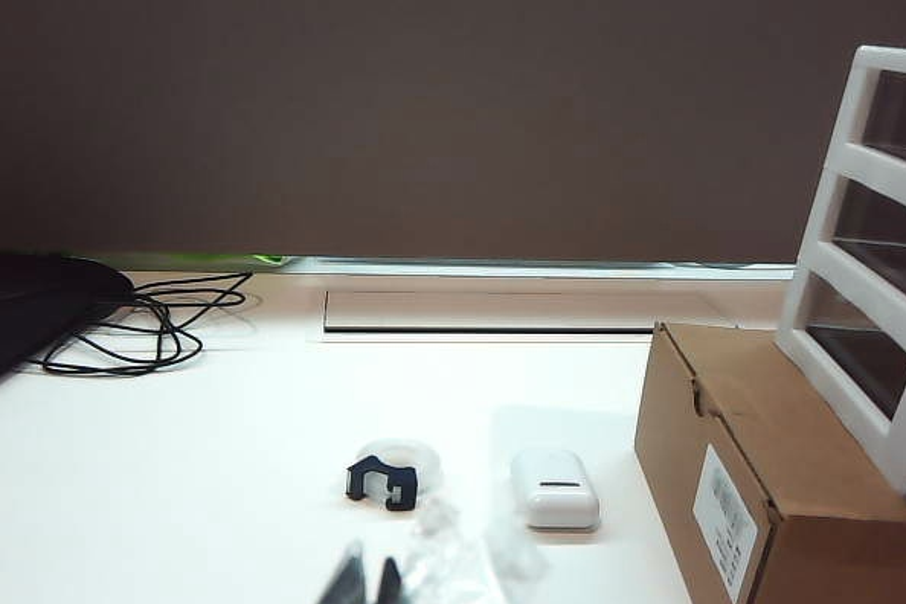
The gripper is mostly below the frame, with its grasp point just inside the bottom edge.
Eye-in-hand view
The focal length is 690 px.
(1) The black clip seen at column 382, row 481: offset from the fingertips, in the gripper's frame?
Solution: Left 2.5 centimeters, down 19.3 centimeters, forward 22.5 centimeters
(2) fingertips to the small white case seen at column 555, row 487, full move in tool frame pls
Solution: Right 6.8 centimeters, down 18.0 centimeters, forward 20.7 centimeters
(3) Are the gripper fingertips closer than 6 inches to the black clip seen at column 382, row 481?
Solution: Nope
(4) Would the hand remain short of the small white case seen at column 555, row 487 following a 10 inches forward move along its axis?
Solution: Nope
